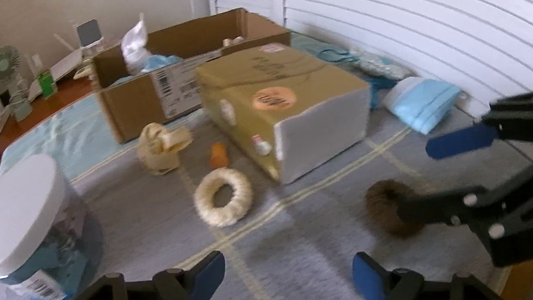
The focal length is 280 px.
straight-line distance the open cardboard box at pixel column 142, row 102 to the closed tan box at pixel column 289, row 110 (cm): 16.1
